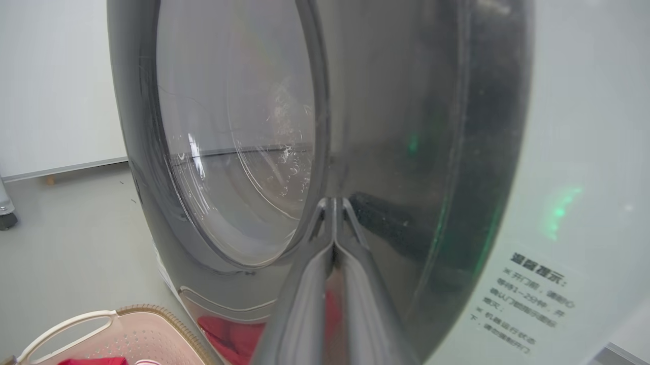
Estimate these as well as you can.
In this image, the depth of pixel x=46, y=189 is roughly 31.3 in.
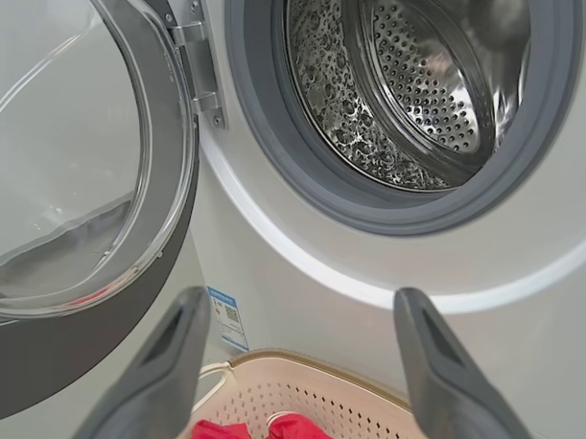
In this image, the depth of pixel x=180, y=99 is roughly 19.1 in.
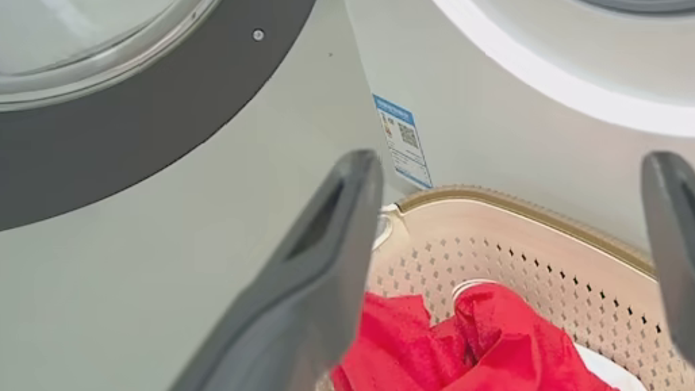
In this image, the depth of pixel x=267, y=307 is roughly 3.4 in.
